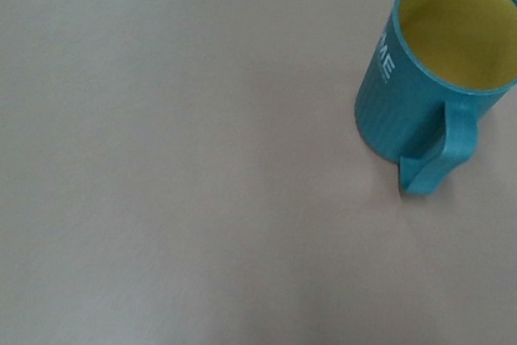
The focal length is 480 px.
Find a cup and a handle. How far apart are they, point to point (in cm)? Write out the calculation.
Cup: pixel (455, 45), depth: about 30.7 cm
Handle: pixel (422, 173), depth: about 27.9 cm
Gap across the image: about 9.0 cm
Depth gap = 30.7 - 27.9 = 2.8 cm
Distance = sqrt(gap across the image^2 + depth gap^2) = sqrt(9.0^2 + 2.8^2) = 9.4 cm
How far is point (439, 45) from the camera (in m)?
0.312
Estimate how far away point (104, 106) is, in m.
0.301
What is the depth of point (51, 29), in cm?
31.0
